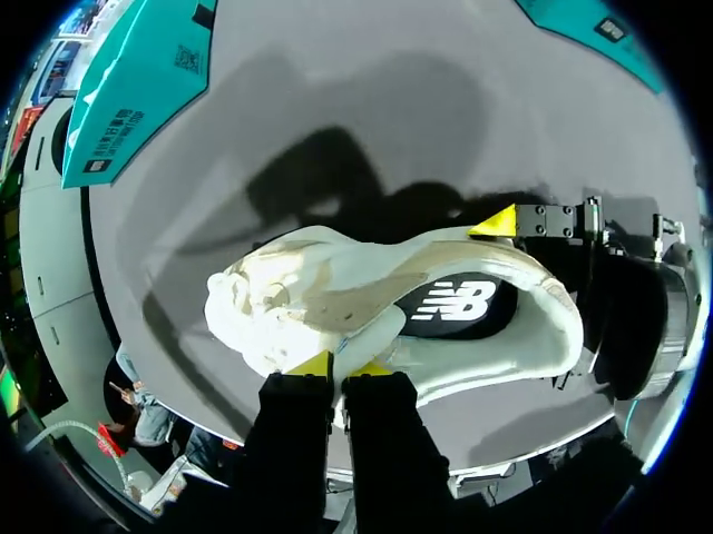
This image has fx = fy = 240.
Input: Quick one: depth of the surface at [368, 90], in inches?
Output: about 6.2 inches
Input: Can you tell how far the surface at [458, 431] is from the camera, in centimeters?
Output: about 22.6 centimeters
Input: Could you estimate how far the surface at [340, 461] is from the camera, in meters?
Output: about 0.298 meters
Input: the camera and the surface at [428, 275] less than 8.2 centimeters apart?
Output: no
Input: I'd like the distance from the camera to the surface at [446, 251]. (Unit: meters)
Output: about 0.118 meters
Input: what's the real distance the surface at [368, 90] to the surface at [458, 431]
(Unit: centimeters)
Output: about 38.9 centimeters
